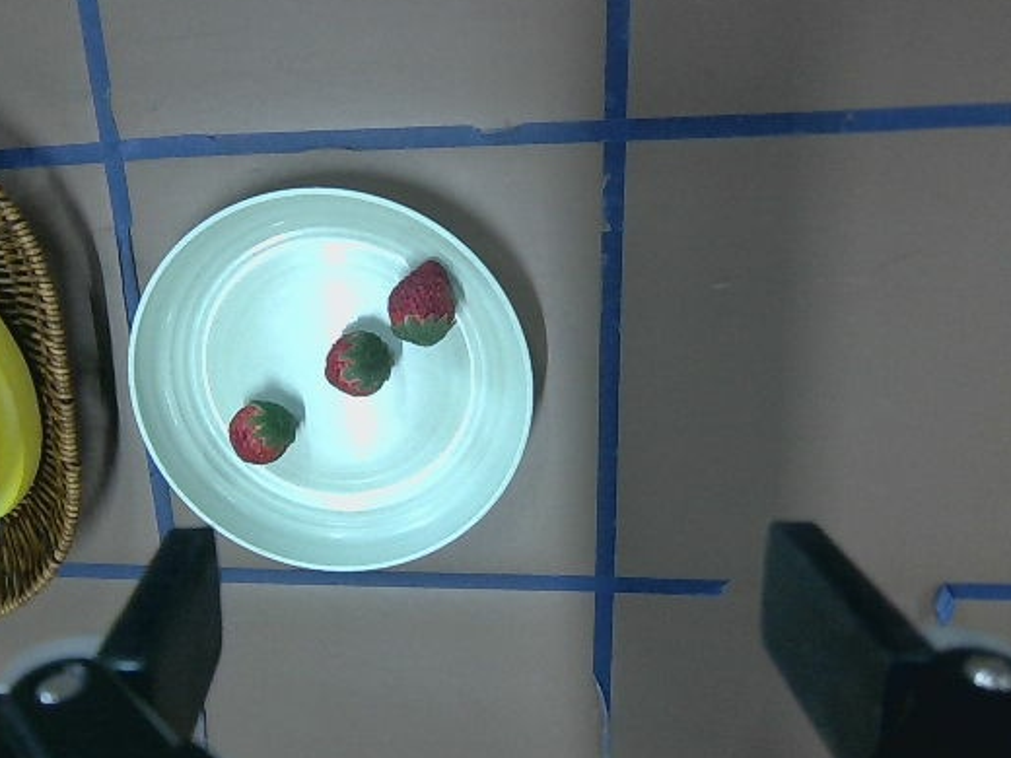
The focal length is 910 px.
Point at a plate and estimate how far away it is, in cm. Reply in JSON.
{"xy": [383, 475], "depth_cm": 47.0}
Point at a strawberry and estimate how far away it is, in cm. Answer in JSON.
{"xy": [422, 298], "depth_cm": 40.5}
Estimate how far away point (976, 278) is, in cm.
41.0
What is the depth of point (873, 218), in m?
0.407
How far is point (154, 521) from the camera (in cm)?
50.2
